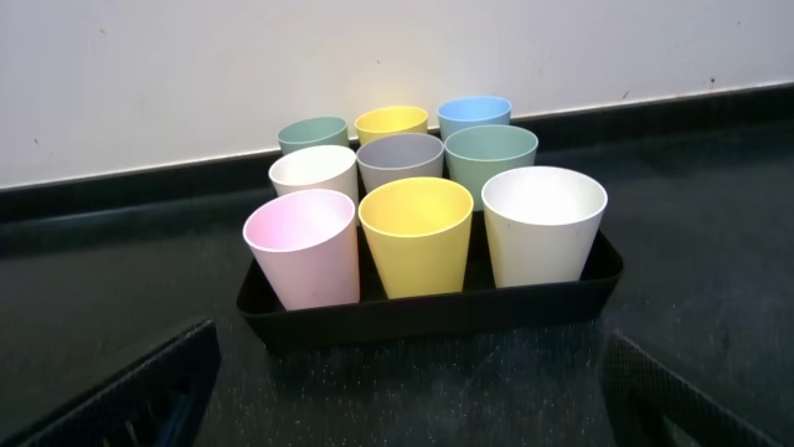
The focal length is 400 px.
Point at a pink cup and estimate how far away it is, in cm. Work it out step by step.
Position in the image: (299, 230)
Edges: (296, 192), (308, 307)
Apparent span = √((308 − 296)² + (307 − 192)²) = 116 px
Actual span ≈ 8.5 cm
Depth = focal length × actual span ÷ apparent span = 400 × 8.5 ÷ 116 = 29.3 cm
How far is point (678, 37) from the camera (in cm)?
43.8
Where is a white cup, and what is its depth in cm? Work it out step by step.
Position in the image: (544, 200)
Edges: (542, 167), (552, 282)
Apparent span = √((552 − 542)² + (282 − 167)²) = 115 px
Actual span ≈ 8.0 cm
Depth = focal length × actual span ÷ apparent span = 400 × 8.0 ÷ 115 = 27.8 cm
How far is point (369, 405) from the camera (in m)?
0.243
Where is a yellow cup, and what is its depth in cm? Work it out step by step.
Position in the image: (414, 211)
Edges: (413, 177), (424, 295)
Apparent span = √((424 − 413)² + (295 − 177)²) = 119 px
Actual span ≈ 8.4 cm
Depth = focal length × actual span ÷ apparent span = 400 × 8.4 ÷ 119 = 28.2 cm
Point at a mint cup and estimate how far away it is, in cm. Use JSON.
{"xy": [489, 149], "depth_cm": 35.8}
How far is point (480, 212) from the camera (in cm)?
31.7
